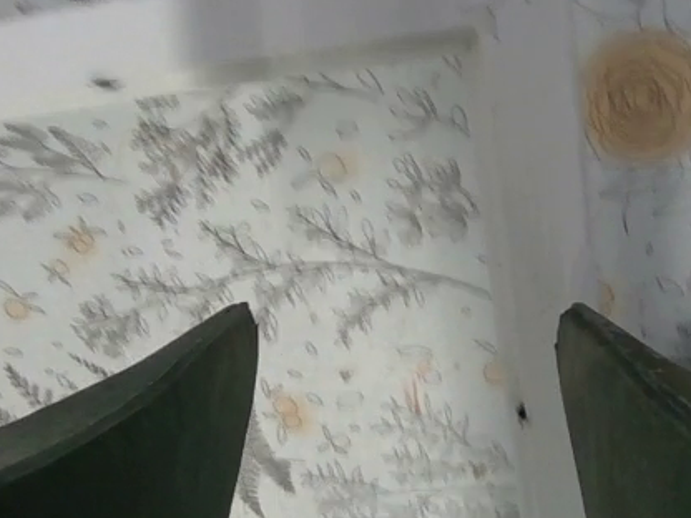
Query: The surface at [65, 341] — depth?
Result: 27.7 cm
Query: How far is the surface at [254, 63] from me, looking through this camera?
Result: 22.0 cm
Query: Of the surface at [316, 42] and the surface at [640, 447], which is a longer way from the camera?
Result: The surface at [316, 42]
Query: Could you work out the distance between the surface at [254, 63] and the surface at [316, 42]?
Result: 2.2 cm
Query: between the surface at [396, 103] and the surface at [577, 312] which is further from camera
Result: The surface at [396, 103]
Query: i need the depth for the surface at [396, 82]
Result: 21.3 cm
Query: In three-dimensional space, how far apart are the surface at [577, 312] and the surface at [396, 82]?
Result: 10.7 cm
